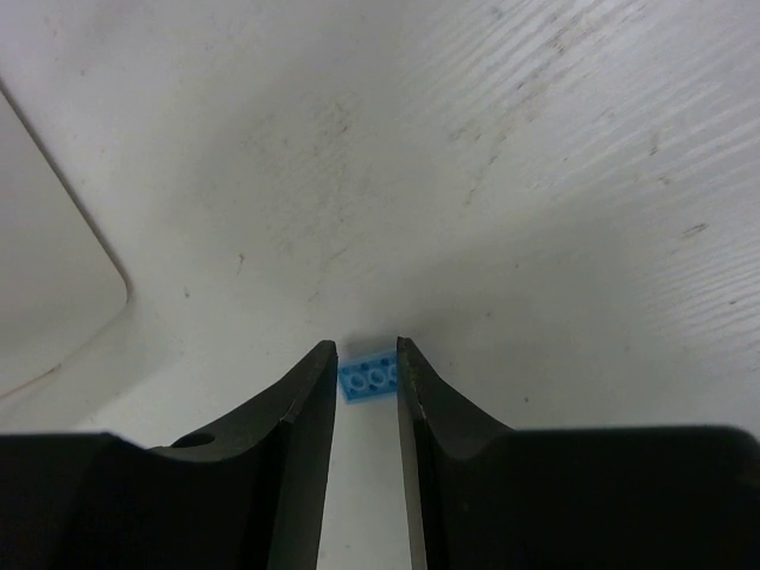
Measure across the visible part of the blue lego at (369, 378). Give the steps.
True size ≈ 1.5 cm
Endpoints: (365, 357), (374, 398)
Apparent size = √((374 − 365)² + (398 − 357)²) = 42 px
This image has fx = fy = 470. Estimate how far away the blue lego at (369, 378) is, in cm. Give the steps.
Distance from the camera = focal length × true size ÷ apparent size = 470 × 1.5 ÷ 42 = 16.8 cm
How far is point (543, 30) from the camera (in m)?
0.12
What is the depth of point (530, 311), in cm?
14.0
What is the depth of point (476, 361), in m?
0.15
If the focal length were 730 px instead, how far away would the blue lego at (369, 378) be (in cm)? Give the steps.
Distance from the camera = focal length × true size ÷ apparent size = 730 × 1.5 ÷ 42 = 26.1 cm
